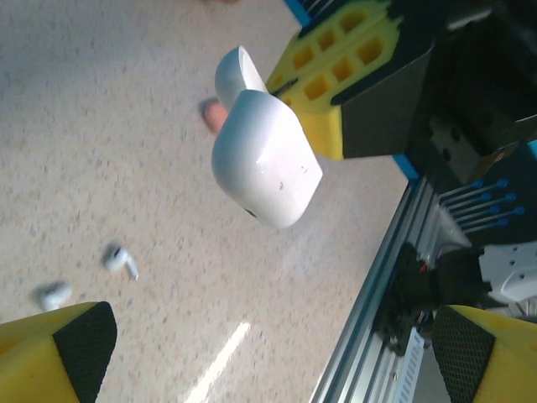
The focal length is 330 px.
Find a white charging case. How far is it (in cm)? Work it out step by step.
Position in the image: (265, 165)
Opposite edges: (214, 175), (293, 113)
Apparent size = sqrt((293 - 214)**2 + (175 - 113)**2) = 100 px
Actual size ~ 3.1 cm
Distance from the camera = focal length * actual size / apparent size = 330 * 3.1 / 100 = 10.2 cm
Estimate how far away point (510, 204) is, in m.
0.67
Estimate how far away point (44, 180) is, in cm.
27.9
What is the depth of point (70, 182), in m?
0.29
